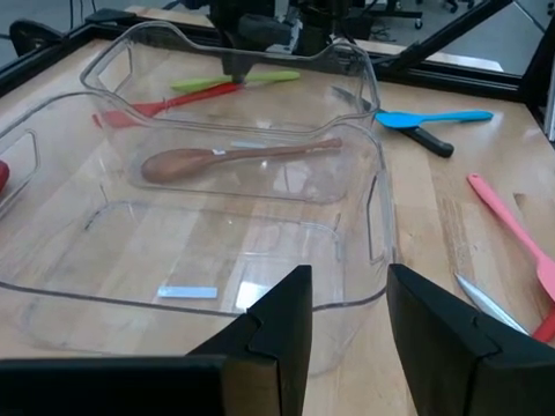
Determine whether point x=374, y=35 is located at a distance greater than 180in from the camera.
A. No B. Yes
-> A.
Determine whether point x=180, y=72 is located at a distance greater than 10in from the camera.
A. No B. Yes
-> B.
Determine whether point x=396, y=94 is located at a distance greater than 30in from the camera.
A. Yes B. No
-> B.
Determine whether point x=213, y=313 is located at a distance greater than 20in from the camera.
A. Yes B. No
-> B.
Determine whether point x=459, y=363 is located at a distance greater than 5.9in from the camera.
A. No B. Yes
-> A.
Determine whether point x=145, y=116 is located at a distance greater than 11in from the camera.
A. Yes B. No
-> A.
